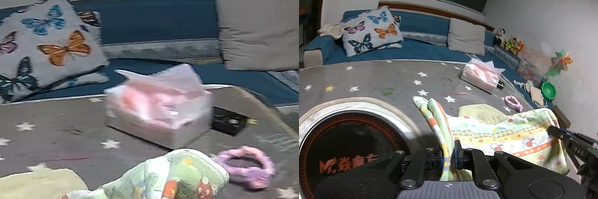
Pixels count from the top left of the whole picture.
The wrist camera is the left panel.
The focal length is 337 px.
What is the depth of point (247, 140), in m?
0.432
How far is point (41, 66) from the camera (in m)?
1.414
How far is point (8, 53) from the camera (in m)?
1.396
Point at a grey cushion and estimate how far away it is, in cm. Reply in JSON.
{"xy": [266, 31], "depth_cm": 172.6}
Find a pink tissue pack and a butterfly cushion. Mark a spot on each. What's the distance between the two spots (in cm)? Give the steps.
Pink tissue pack: at (157, 108), depth: about 40.7 cm
Butterfly cushion: at (35, 50), depth: about 142.5 cm
Gap in the image plane: about 65.0 cm
Depth gap = 142.5 - 40.7 = 101.8 cm
Total distance = sqrt(gap in the image plane^2 + depth gap^2) = sqrt(65.0^2 + 101.8^2) = 120.8 cm
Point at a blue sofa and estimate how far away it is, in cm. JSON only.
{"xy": [157, 22], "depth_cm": 178.6}
